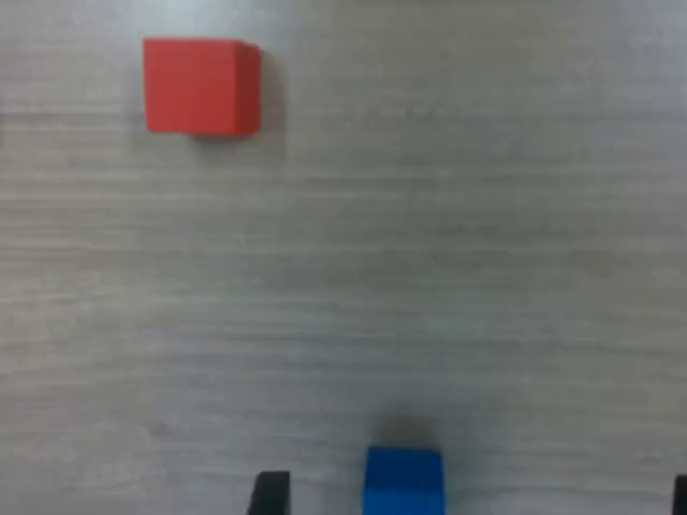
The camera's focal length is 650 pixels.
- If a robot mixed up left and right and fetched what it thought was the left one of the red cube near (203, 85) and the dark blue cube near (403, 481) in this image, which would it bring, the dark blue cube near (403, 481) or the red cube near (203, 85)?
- the dark blue cube
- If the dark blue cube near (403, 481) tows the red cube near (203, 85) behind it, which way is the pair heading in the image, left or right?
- right
